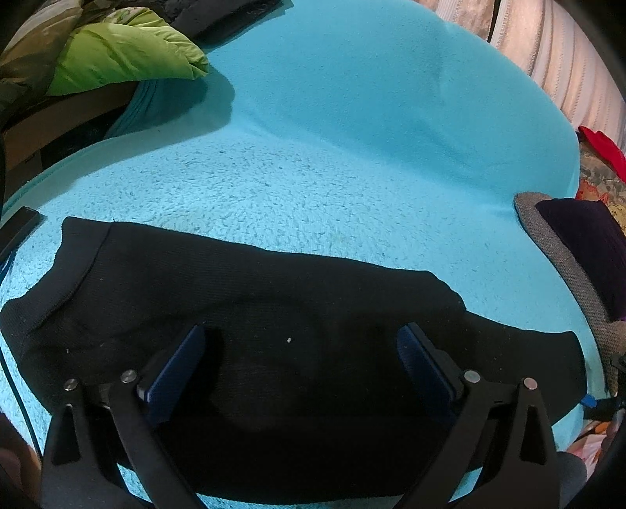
**Question:** Which is farther out, point (305,287) or point (170,311)?
**Answer:** point (305,287)

**Question:** For my depth test, please say which of point (241,313) and point (421,79) is the farther object.
**Answer:** point (421,79)

**Question:** How far is point (214,266) away from point (241,313) (cm)?
**Answer:** 3.4 cm

**Question:** What's the camera's distance to point (114,174) (cm)?
**Answer:** 23.2 cm

**Question:** What is the direct line distance between point (114,174) and point (170,311) (cm)?
**Answer:** 25.8 cm

**Question:** Depth to point (214,266), please. I need it in cm.
**Answer:** 13.1 cm

**Question:** Tell me how far into the scene point (164,259) sits, measured from the camera. I need it in cm.
**Answer:** 12.6 cm

